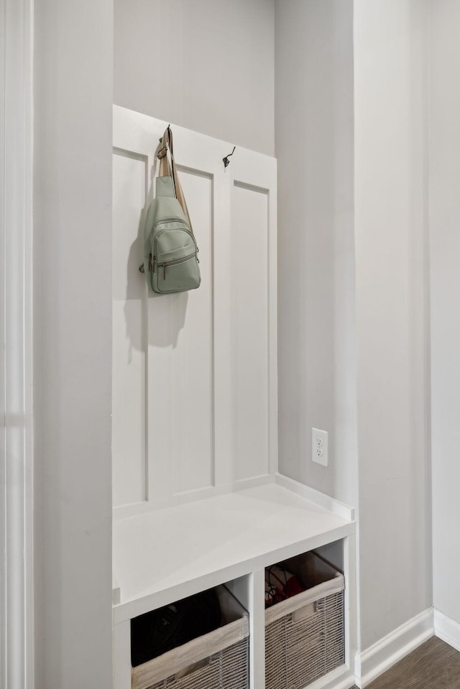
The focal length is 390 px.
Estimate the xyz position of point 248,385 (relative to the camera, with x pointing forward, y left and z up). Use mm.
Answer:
(1596, -75, -166)

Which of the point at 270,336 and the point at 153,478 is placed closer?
the point at 153,478

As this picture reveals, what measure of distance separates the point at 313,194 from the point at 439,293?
0.62m

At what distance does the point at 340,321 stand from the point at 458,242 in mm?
547

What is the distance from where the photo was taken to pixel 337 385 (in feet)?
4.49

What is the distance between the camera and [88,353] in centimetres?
85

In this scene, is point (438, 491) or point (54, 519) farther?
point (438, 491)

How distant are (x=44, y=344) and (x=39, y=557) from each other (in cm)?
44

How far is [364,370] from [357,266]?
1.15 ft

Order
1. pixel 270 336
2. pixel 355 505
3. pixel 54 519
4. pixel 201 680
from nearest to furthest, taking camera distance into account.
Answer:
pixel 54 519
pixel 201 680
pixel 355 505
pixel 270 336

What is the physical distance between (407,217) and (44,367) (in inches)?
52.8

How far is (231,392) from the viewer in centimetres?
154

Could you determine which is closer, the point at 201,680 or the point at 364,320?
the point at 201,680

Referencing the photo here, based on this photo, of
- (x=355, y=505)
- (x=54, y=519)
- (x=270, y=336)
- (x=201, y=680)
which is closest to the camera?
(x=54, y=519)

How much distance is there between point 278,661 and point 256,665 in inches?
4.4

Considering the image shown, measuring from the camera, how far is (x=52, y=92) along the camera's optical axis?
0.81 meters

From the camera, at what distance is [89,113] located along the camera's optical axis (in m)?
0.84

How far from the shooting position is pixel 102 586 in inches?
33.8

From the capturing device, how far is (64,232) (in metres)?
0.82

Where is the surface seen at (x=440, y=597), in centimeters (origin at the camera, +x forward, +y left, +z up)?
(149, -80, -96)

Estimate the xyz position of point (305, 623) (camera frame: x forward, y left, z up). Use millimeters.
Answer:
(1219, -234, -870)

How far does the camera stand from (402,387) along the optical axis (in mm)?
1439

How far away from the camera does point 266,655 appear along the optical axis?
114cm
